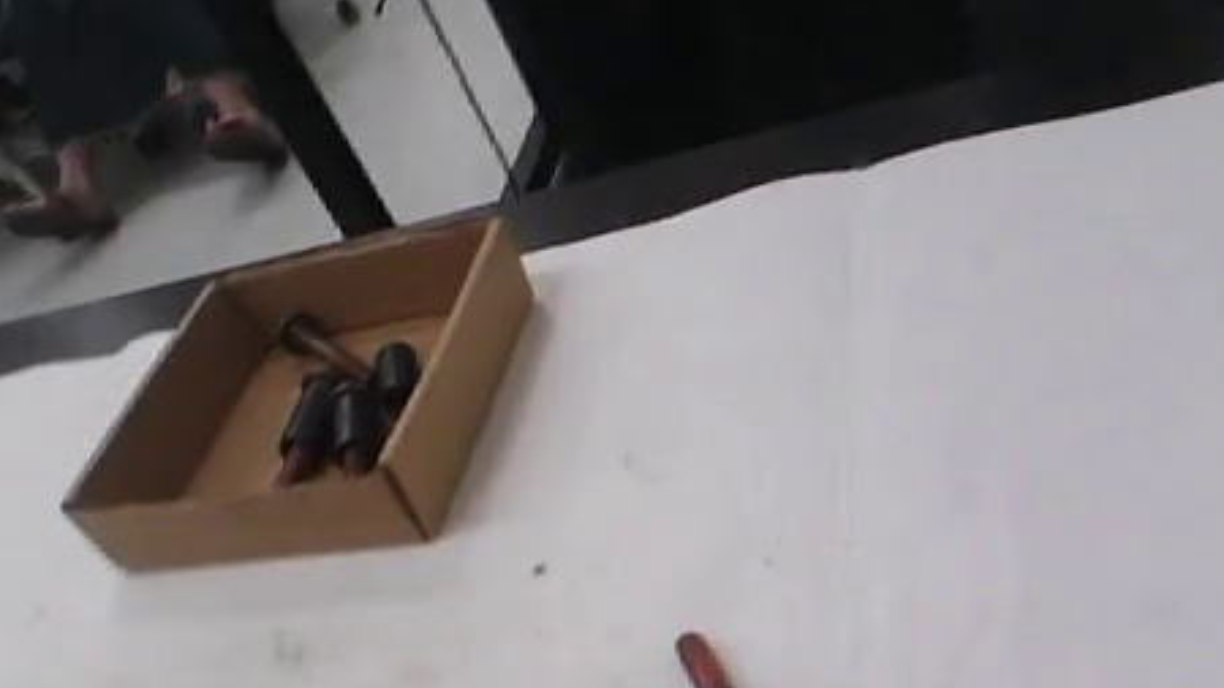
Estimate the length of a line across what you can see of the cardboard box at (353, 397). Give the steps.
Physical size ≈ 16.9 cm
Opposite edges: (104, 440), (504, 371)
Size in pixels = √((504 − 104)² + (440 − 371)²) = 406 px
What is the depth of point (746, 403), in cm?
45.5
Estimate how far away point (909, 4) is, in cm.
121.8
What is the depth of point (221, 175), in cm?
292.4
